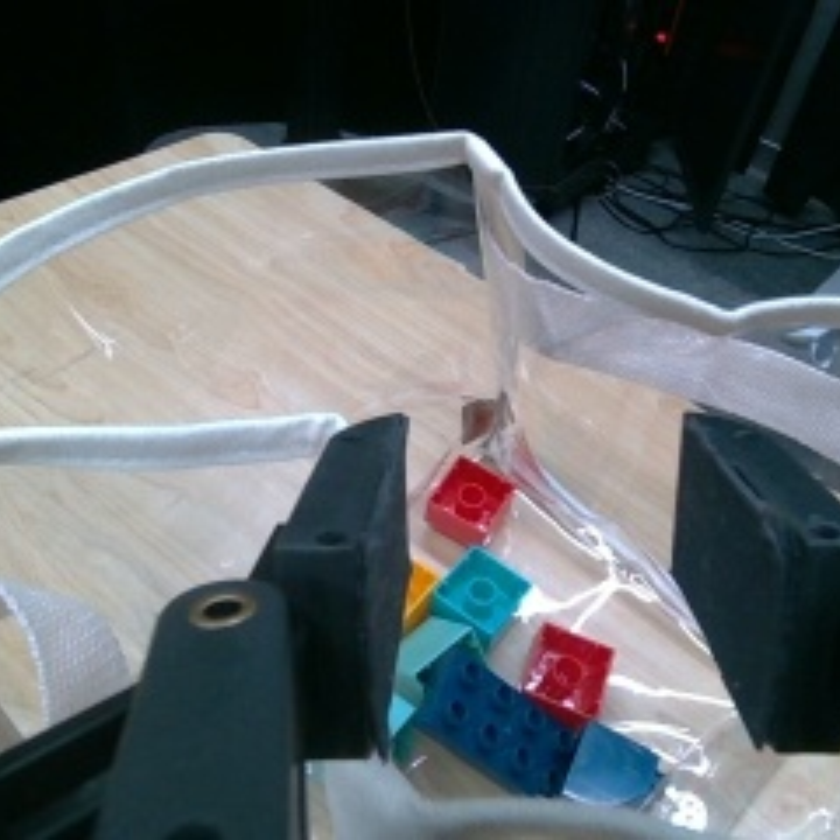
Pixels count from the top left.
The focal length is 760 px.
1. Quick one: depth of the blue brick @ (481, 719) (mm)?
approximately 282 mm
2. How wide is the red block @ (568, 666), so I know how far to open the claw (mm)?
approximately 31 mm
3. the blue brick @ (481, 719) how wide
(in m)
approximately 0.028 m
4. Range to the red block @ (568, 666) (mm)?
approximately 305 mm
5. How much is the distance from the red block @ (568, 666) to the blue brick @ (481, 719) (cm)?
approximately 4.4 cm
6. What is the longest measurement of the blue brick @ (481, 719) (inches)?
approximately 2.4 in
